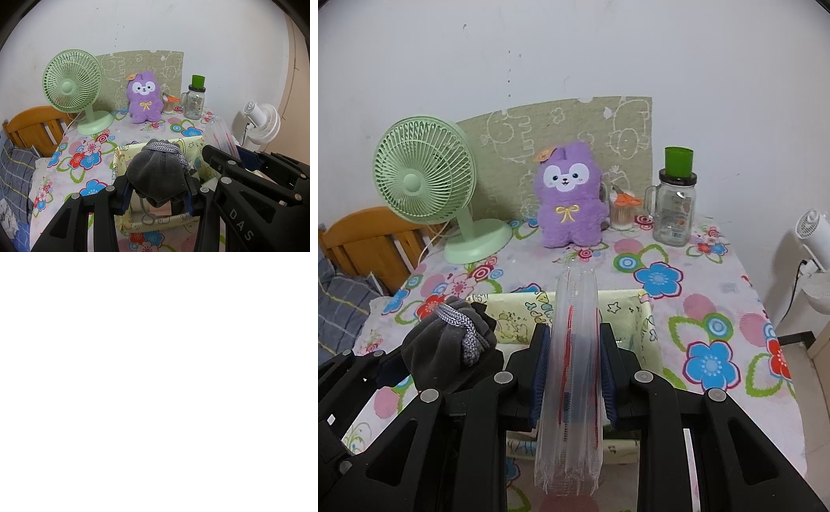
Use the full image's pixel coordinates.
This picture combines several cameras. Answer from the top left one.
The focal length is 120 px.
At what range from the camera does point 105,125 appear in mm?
445

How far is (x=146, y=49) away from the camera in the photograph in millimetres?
413

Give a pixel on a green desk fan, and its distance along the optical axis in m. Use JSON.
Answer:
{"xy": [72, 87], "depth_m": 0.259}

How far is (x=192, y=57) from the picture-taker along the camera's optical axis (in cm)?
45.3

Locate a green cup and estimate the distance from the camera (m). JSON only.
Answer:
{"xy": [198, 82], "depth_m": 0.404}

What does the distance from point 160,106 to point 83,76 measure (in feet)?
1.01

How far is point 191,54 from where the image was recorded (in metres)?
0.44

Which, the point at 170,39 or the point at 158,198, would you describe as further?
the point at 170,39

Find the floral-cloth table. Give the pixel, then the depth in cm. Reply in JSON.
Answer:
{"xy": [93, 147], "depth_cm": 35.8}

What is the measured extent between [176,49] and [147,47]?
13.1 cm

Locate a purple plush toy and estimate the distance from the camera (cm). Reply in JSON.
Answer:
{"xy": [144, 98], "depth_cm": 43.3}

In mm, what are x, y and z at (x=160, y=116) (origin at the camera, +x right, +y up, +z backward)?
(15, 75, -478)

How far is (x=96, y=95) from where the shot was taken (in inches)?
13.10

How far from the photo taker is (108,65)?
0.43 meters

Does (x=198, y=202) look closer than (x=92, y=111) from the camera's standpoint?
Yes

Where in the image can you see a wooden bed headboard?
(33, 126)

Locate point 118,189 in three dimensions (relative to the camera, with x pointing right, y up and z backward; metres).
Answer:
(-0.028, -0.039, -0.077)

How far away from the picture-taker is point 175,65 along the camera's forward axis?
18.67 inches

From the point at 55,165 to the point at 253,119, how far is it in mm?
962

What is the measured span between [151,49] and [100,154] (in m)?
0.46

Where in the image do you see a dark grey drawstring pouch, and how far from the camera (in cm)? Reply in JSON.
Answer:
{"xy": [158, 174], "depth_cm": 8.6}

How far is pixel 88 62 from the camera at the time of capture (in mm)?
248

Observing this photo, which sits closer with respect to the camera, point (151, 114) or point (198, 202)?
point (198, 202)
